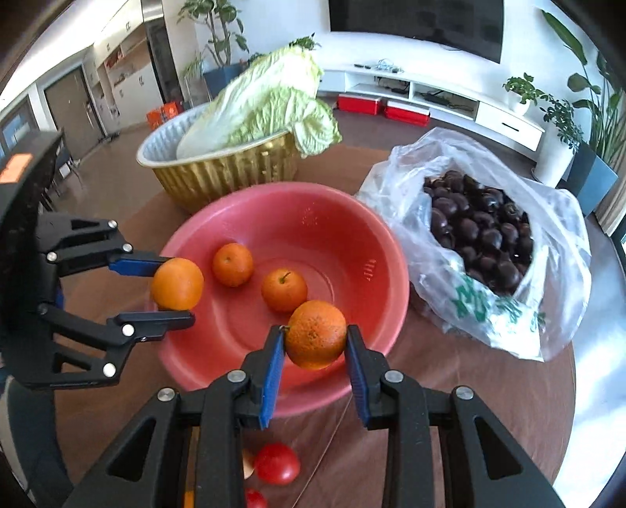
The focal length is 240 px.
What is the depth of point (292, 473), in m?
0.112
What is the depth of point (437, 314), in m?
0.163
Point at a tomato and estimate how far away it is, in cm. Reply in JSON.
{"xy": [277, 464], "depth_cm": 11.2}
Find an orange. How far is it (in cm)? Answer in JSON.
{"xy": [316, 328], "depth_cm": 10.9}
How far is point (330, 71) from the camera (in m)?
1.338
